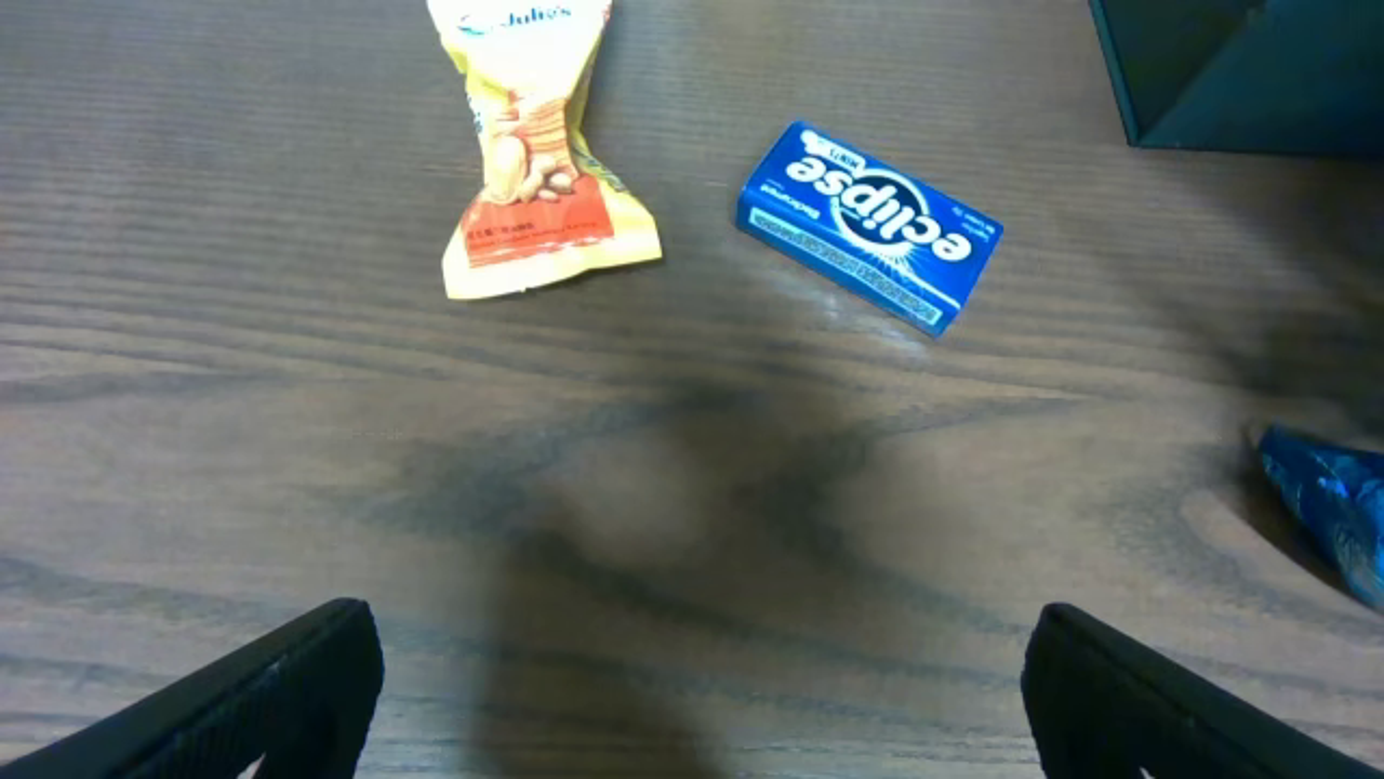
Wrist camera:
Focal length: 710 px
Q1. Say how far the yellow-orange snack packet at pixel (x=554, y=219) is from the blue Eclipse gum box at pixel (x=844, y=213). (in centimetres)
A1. 8.8

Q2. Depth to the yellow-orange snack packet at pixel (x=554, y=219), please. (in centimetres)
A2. 21.0

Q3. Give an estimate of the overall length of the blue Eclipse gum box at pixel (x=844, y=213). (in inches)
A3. 2.9

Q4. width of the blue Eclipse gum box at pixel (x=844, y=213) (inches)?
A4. 1.5

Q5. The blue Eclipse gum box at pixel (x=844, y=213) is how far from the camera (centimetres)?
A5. 21.6

